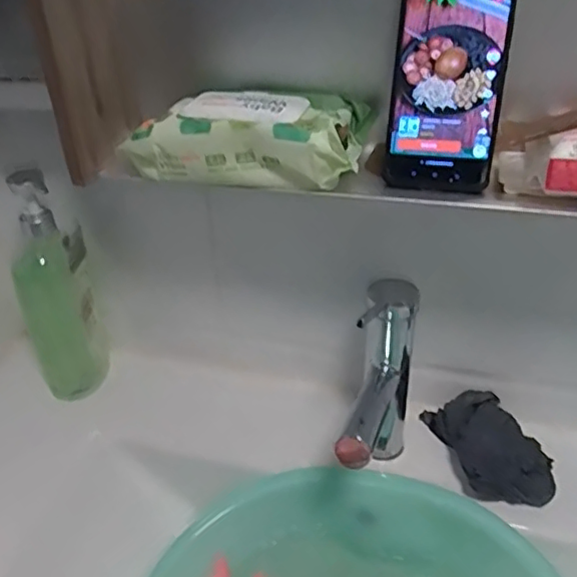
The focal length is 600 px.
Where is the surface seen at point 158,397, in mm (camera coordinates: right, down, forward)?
(-156, 130, 717)

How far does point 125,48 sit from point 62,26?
101mm

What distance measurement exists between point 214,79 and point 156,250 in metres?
0.209

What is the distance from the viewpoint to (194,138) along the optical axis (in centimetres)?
46.4

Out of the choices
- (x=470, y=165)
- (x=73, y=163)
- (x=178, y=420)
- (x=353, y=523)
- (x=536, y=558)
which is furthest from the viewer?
(x=178, y=420)

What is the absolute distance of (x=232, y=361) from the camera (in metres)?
0.716

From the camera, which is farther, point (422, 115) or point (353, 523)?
point (353, 523)

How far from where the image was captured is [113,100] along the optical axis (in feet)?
1.812

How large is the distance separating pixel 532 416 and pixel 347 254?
266mm

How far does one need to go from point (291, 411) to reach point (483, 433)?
24.7 centimetres

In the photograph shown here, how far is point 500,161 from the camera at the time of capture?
1.594 ft

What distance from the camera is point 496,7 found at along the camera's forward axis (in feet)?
1.409

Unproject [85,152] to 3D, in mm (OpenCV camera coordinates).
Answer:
(-170, -114, 505)

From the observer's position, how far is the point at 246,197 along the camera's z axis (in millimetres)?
626

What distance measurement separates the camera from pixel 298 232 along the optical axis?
0.652m

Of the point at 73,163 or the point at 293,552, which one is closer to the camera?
the point at 73,163

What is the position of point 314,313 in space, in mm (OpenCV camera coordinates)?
(29, 28, 697)

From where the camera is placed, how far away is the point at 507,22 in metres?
0.429

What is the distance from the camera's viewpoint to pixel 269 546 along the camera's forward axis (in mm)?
621

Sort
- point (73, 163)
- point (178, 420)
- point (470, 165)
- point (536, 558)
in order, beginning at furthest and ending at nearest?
point (178, 420) → point (536, 558) → point (73, 163) → point (470, 165)

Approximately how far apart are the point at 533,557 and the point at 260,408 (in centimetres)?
32.9

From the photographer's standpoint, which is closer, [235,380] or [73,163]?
[73,163]

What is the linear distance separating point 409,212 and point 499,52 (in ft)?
0.691
